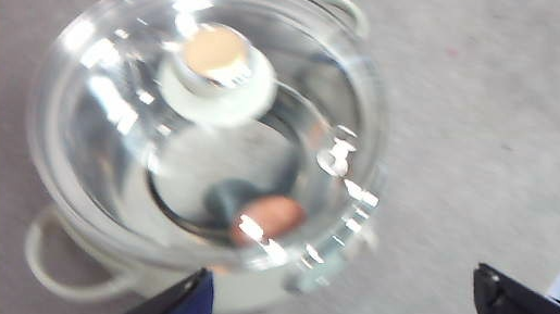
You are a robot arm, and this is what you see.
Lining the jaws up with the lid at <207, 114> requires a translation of 9cm left and 0cm up.
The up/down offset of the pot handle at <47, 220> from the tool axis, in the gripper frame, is 6cm down.
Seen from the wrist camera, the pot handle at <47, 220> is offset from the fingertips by 19cm left.
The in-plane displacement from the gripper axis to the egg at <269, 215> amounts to 6cm left and 9cm down.
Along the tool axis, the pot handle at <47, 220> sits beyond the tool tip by 17cm.
